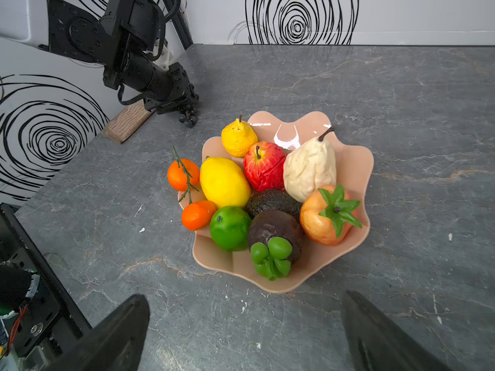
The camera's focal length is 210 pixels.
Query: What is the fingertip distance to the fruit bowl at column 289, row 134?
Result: roughly 28.5 cm
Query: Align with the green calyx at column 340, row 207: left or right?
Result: Hmm, right.
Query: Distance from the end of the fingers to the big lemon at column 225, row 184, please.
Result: It measures 18.5 cm.
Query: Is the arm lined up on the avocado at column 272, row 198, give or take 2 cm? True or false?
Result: false
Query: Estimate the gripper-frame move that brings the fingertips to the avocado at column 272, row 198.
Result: In the end effector's own frame, reaching the avocado at column 272, row 198 takes a move of 3.9 cm to the right, 4.5 cm down and 16.2 cm forward.
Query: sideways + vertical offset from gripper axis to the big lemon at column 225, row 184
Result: Go 2.2 cm to the left and 3.6 cm down.
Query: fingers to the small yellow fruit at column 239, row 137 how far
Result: Approximately 23.7 cm.
